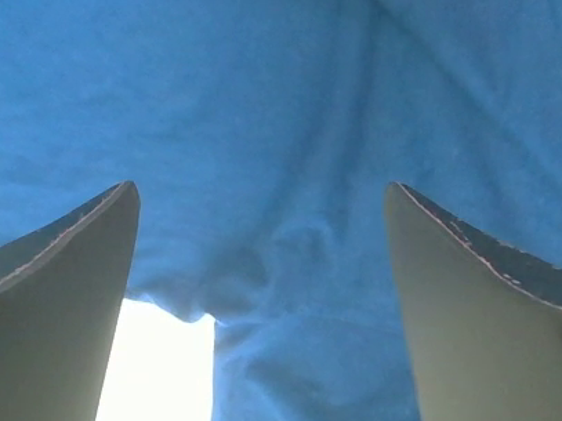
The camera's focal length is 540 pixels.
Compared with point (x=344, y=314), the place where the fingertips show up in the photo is higher.
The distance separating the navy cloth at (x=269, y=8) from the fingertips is 15cm.
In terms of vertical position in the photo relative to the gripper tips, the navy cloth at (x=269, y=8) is further up.
